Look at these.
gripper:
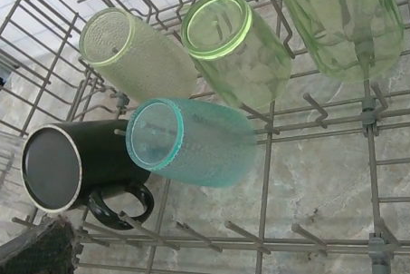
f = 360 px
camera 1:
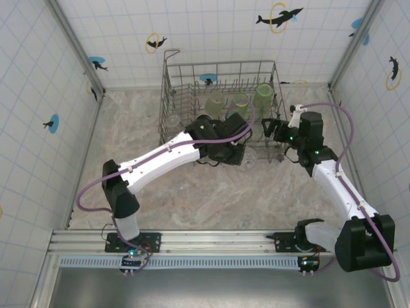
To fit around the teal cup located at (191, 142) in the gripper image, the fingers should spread 65 millimeters.
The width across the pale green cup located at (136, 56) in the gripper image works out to 70 millimeters.
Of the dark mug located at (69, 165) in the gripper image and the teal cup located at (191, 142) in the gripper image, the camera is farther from the dark mug.
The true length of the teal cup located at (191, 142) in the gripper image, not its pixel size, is 113 millimeters.
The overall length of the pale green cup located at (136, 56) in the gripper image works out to 130 millimeters.
